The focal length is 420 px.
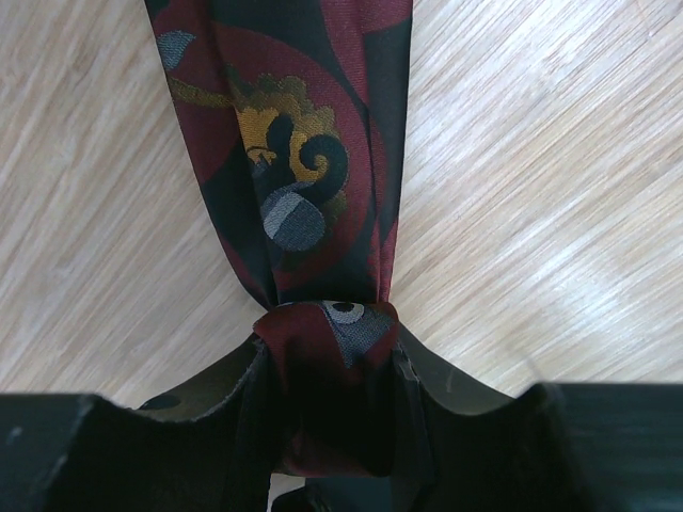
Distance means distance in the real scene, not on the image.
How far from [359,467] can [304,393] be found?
1.03 inches

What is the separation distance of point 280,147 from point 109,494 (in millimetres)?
86

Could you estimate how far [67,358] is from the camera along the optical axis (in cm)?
15.6

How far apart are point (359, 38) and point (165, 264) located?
0.089 meters

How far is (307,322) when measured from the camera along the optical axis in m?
0.111

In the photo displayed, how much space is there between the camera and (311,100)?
102 mm

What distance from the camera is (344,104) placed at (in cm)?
10.3

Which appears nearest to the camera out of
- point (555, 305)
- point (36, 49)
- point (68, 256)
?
point (36, 49)

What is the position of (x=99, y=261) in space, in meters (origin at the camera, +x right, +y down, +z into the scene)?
(-0.078, 0.001, 0.133)

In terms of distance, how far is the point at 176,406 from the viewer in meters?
0.071

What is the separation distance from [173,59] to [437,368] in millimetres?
94

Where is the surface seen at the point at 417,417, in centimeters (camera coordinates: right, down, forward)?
(1.4, 2.9, 7.6)

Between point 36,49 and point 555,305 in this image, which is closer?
point 36,49

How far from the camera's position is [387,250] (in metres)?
0.131

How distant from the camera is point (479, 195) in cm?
12.9

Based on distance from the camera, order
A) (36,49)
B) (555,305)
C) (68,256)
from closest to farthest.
(36,49) < (68,256) < (555,305)

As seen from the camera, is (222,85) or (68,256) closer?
(222,85)

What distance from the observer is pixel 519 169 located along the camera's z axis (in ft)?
0.409

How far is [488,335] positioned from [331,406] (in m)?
0.078

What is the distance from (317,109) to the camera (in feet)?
0.337

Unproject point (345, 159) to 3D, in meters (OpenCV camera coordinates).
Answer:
(0.001, -0.026, 0.109)
